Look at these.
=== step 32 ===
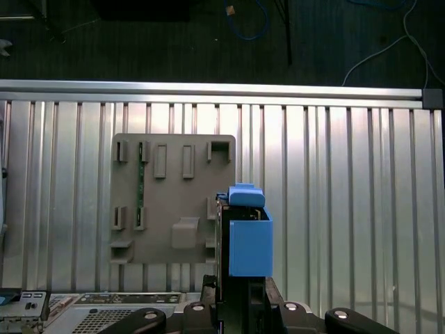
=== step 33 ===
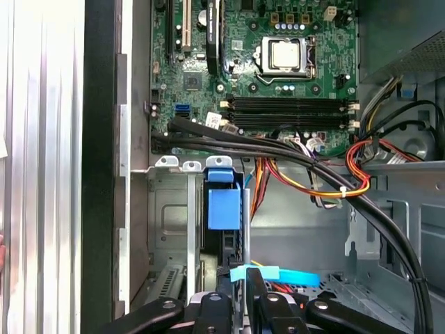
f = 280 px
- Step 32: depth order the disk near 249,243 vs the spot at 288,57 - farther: the spot at 288,57
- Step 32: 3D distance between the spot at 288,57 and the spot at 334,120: 972 millimeters
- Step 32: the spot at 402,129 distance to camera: 499 millimeters
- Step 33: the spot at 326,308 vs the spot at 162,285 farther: the spot at 162,285
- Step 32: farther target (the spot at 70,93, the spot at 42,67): the spot at 42,67
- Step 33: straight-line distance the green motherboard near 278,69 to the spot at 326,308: 279 millimeters
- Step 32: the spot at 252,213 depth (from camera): 136 millimeters
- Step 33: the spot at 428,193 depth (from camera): 218 millimeters
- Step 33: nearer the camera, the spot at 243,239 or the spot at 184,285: the spot at 243,239
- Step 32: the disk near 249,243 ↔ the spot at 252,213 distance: 20 millimeters
